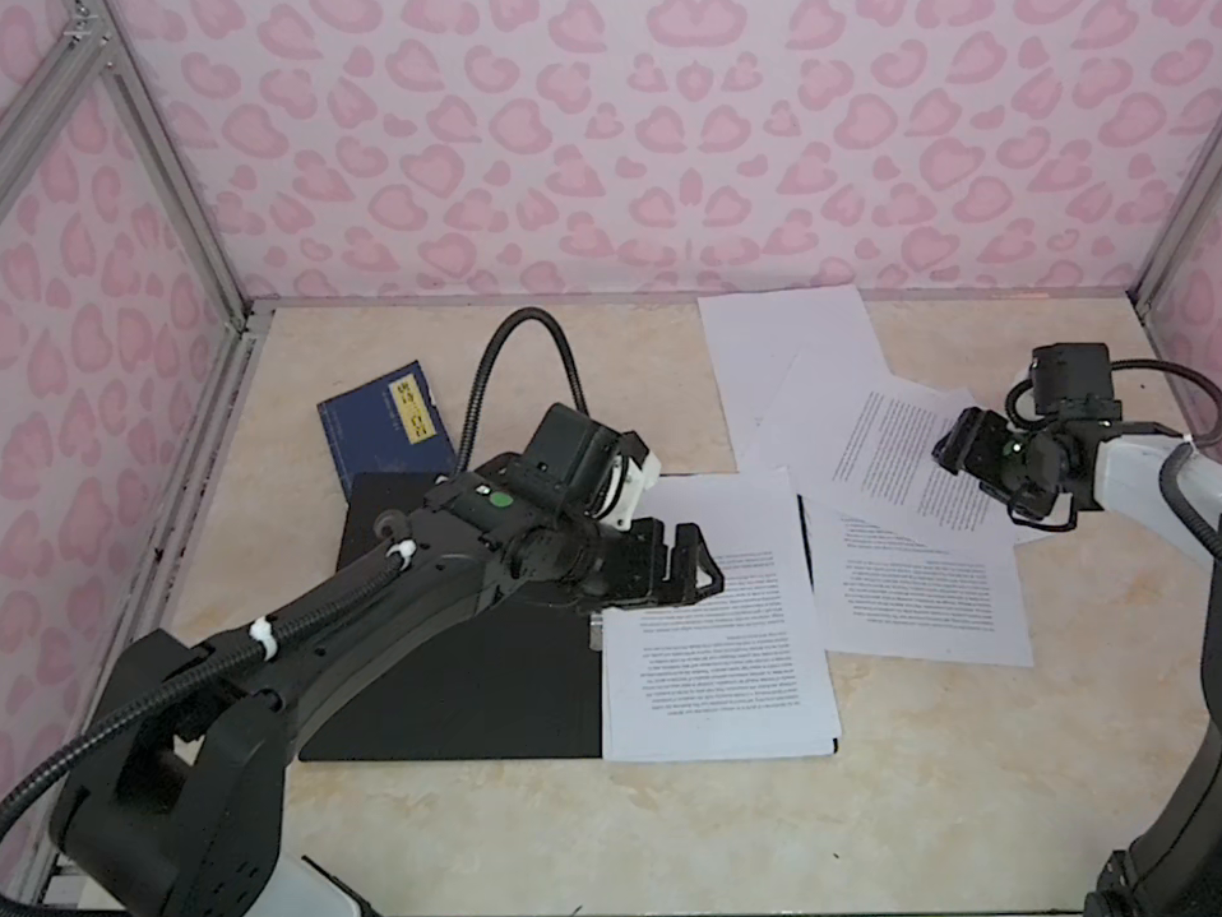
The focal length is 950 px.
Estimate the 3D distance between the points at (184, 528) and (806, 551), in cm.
67.6
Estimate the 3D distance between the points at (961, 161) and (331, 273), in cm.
79.5
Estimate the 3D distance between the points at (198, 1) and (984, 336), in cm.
96.4
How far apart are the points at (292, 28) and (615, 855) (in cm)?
85.6
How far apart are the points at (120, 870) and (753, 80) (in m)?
0.892
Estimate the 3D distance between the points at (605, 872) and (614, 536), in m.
0.301
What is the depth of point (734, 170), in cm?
112.2
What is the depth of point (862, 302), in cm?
123.0
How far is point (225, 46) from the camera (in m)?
0.994
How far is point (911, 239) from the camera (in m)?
1.208
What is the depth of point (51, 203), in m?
0.918
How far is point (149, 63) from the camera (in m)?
1.005
